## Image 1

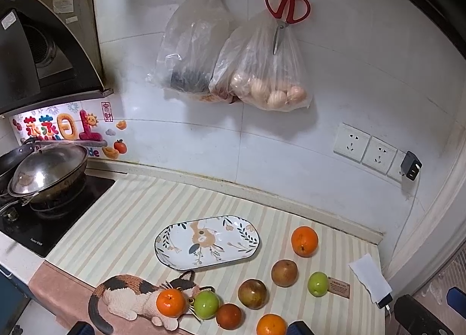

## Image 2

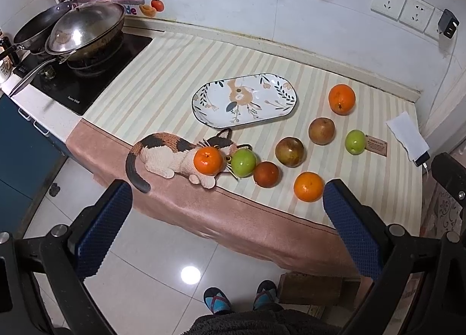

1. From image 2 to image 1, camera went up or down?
up
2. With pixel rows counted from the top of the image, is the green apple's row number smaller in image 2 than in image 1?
yes
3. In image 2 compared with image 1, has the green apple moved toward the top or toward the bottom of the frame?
toward the top
